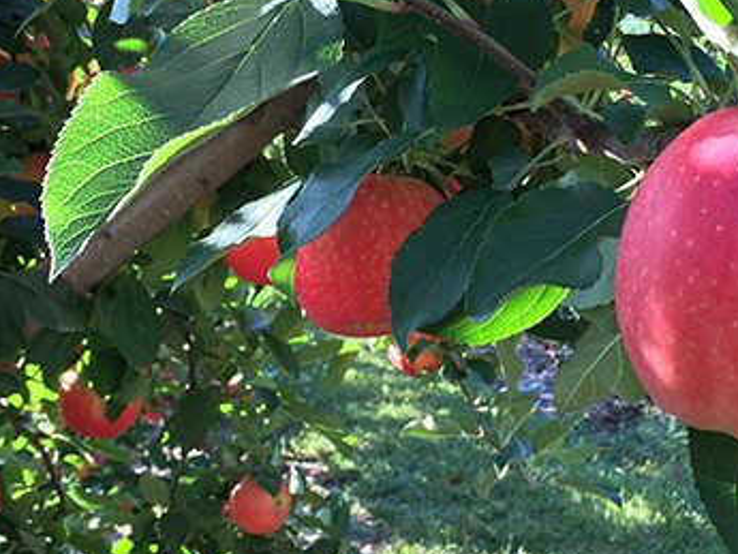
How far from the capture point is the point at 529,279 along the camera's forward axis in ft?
1.84

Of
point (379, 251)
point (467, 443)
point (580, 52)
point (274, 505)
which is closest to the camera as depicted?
point (580, 52)

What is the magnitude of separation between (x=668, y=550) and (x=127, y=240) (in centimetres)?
325

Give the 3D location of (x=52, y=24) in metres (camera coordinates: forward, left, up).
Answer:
(1.45, 0.36, 0.29)

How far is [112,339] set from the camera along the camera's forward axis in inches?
53.3

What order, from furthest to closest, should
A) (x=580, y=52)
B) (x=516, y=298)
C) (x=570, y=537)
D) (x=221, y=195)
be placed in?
(x=570, y=537) > (x=221, y=195) > (x=516, y=298) > (x=580, y=52)

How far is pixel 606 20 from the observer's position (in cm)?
80

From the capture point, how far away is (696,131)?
0.53m

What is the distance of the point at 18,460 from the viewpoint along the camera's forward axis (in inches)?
80.4

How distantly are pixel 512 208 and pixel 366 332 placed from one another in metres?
0.34

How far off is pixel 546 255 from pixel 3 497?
1204 millimetres

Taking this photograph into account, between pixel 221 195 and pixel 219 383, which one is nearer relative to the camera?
pixel 221 195

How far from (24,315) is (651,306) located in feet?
2.93

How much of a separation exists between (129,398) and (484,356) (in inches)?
25.3

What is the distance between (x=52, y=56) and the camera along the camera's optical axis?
1.46 meters

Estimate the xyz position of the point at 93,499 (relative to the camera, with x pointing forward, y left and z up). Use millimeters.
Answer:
(2132, 454, -366)

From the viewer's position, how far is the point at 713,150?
1.68ft

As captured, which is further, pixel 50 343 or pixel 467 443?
pixel 467 443

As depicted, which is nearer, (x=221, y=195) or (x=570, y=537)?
(x=221, y=195)

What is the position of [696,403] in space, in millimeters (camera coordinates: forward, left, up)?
(546, -140, -54)

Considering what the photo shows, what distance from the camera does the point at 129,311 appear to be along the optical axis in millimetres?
1331

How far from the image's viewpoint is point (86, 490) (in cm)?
226

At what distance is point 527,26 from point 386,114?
0.52ft
